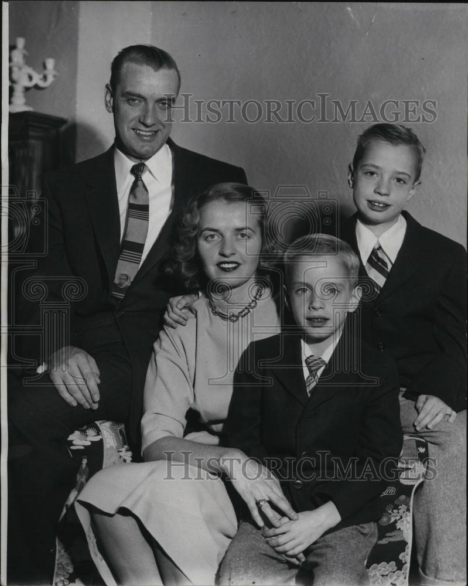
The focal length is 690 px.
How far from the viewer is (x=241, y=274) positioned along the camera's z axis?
5.72 ft

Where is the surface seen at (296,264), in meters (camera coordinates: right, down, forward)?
(0.15, -0.07, 1.65)

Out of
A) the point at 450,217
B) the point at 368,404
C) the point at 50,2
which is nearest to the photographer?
the point at 368,404

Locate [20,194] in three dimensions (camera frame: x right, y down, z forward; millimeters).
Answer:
(-794, -365, 2570)

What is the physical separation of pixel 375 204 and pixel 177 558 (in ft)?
3.32

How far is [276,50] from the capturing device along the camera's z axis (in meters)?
2.04

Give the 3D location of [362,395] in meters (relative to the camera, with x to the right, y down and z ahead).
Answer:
(0.30, 0.24, 1.62)

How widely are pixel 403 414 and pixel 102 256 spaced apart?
93 cm

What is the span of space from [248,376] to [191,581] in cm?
48

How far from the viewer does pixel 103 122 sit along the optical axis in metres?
2.19

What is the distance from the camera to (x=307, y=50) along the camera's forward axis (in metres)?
2.04

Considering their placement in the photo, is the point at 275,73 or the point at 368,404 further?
the point at 275,73

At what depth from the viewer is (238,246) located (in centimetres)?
172

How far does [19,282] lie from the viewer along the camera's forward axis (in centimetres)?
196

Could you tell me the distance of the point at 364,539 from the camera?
1554mm

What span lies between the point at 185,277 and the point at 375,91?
2.51 feet

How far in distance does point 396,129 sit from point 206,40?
2.06 ft

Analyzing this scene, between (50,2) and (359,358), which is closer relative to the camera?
(359,358)

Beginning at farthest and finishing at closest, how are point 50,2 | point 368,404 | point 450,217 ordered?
point 50,2 > point 450,217 > point 368,404

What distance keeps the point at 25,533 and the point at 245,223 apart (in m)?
0.98

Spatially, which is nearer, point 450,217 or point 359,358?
point 359,358

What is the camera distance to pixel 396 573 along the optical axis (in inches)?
64.6

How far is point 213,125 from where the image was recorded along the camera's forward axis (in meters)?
2.04
